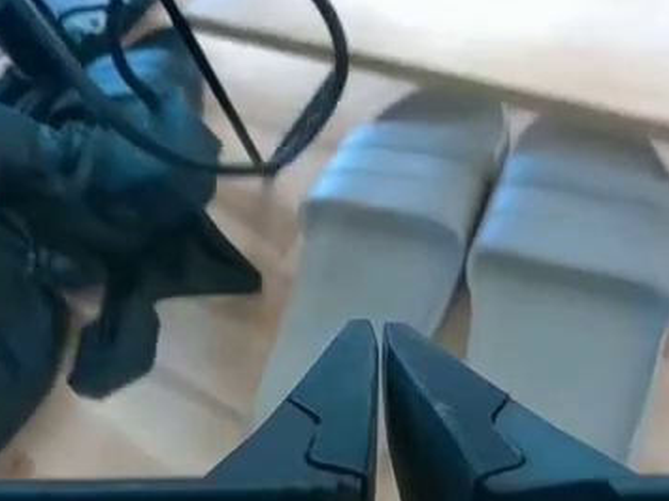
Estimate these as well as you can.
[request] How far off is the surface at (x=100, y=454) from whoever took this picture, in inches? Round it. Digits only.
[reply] 14
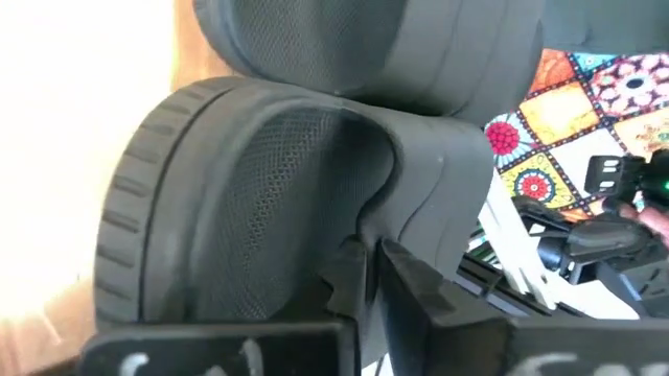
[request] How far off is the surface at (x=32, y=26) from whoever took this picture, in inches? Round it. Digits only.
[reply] 3
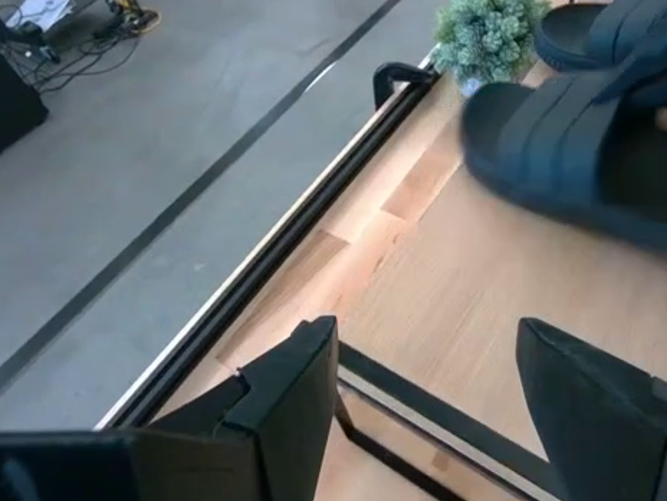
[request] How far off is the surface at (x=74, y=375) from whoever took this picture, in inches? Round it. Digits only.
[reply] 61
